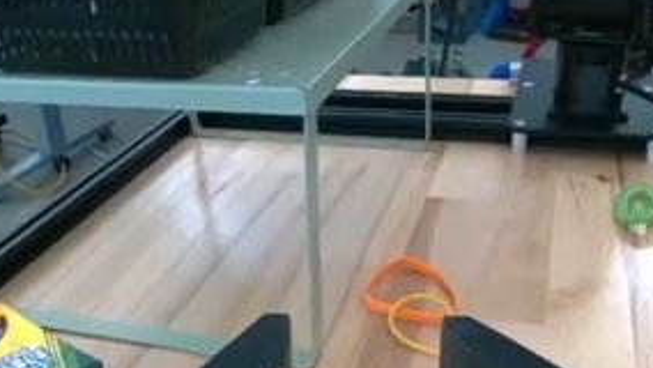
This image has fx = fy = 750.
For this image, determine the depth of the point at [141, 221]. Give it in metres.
The camera is 0.560 m from the point at [141, 221].

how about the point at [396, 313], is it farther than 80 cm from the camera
no

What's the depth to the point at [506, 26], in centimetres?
Somewhere near 339.4 cm.

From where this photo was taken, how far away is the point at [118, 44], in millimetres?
About 349 mm from the camera.

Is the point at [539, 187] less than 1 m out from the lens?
yes

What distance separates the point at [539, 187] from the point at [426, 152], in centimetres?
approx 11.1 cm

